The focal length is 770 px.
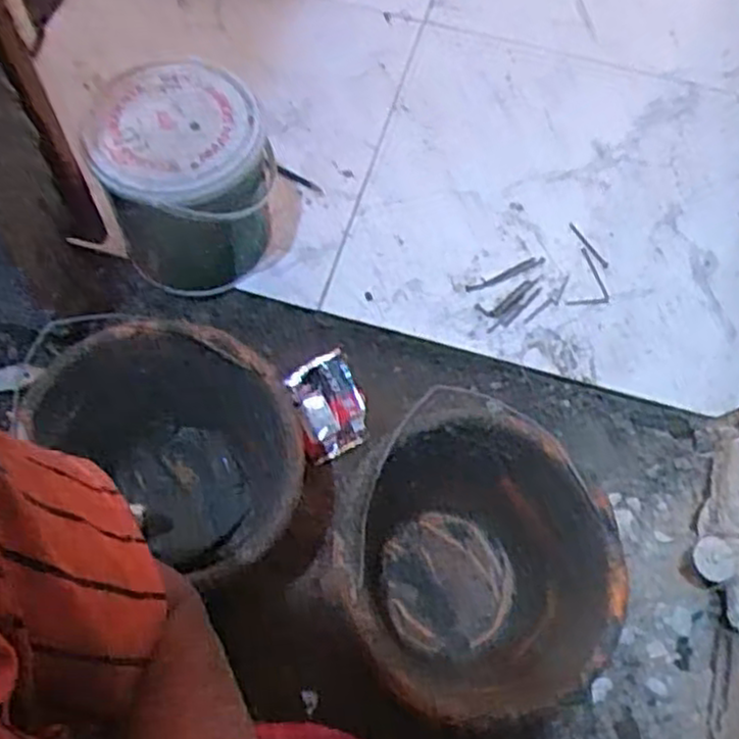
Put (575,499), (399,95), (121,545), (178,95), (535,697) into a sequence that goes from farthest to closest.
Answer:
(399,95) → (178,95) → (575,499) → (535,697) → (121,545)

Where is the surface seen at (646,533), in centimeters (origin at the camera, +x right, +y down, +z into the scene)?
(30.3, 17.9, 84.2)

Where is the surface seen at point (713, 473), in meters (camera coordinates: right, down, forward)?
(0.376, 0.113, 0.841)

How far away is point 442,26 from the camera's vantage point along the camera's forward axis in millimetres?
1114

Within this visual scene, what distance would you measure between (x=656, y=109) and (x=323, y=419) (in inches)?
24.68

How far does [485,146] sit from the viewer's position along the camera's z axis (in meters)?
1.018

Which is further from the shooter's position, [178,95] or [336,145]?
[336,145]

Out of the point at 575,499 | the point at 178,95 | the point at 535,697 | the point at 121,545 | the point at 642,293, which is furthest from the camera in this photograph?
the point at 642,293

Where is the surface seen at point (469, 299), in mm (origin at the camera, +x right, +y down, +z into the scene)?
(118, -83, 916)

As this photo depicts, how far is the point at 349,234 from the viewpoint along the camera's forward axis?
95.0 cm

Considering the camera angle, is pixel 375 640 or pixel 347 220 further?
pixel 347 220

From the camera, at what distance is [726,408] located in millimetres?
873

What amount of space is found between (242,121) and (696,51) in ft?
2.427

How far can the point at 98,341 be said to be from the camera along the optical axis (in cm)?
73.7

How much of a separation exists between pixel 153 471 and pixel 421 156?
1.682 ft

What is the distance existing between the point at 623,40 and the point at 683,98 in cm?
13.8

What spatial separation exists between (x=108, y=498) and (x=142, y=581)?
0.047 m

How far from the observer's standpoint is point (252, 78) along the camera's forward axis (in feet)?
3.351

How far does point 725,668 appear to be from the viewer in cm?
76.6

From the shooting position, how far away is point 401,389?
91.1 cm

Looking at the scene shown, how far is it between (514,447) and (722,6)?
2.849 feet

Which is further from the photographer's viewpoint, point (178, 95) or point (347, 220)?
point (347, 220)

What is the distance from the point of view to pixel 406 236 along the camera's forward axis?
0.940 m
